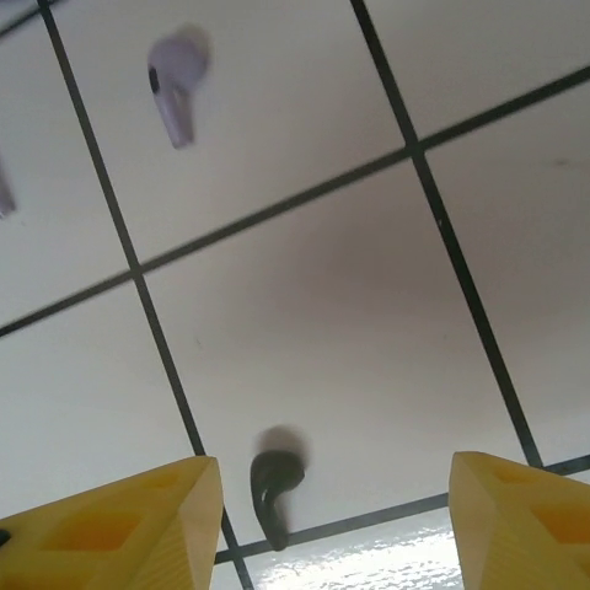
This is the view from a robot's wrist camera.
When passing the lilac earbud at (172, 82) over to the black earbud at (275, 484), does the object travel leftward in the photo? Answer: no
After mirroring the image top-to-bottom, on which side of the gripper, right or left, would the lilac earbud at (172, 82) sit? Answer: left
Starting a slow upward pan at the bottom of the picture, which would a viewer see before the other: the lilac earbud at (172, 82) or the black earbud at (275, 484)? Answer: the black earbud
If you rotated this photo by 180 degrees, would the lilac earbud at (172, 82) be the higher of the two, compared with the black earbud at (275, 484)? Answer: no
